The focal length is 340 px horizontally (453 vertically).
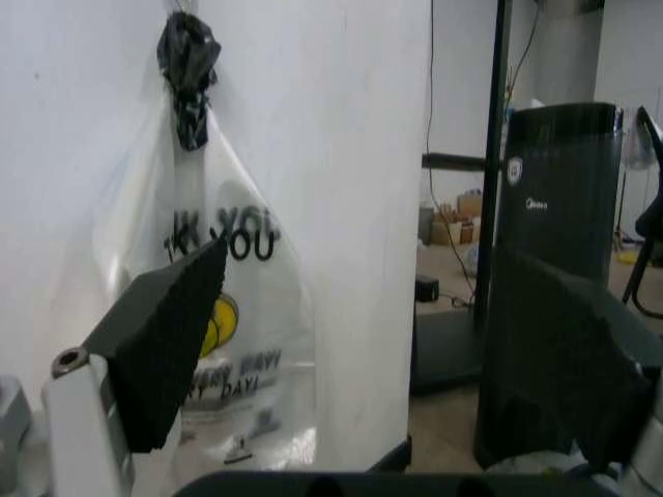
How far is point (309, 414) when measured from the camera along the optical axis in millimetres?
472

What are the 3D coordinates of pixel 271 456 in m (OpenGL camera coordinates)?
(-0.078, -0.209, -0.456)

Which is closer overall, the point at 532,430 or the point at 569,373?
the point at 569,373

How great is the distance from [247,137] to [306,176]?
0.349ft

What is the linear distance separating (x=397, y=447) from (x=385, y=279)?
1.018 feet

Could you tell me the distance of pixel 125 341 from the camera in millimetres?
75

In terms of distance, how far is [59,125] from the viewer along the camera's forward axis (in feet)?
1.028

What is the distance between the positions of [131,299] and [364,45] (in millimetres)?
569

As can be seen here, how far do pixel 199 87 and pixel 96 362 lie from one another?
345 mm

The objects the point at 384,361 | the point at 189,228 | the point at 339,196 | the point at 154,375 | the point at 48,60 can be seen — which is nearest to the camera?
the point at 154,375

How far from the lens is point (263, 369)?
446mm

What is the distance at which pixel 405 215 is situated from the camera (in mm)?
707

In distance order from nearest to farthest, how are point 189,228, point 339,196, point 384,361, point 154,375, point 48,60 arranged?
point 154,375 → point 48,60 → point 189,228 → point 339,196 → point 384,361

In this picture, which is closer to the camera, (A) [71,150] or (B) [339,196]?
(A) [71,150]

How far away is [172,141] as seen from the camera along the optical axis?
0.358 meters

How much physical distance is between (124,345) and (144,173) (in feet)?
0.928

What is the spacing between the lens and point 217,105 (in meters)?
0.413

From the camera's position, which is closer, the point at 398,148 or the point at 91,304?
the point at 91,304

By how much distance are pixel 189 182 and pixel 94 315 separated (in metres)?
0.142

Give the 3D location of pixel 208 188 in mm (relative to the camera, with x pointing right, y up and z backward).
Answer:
(-142, 54, -395)

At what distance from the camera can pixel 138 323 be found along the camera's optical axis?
8.0 cm

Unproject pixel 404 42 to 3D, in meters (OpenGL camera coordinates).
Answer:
(0.145, 0.301, -0.648)

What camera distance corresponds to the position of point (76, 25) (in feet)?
1.034
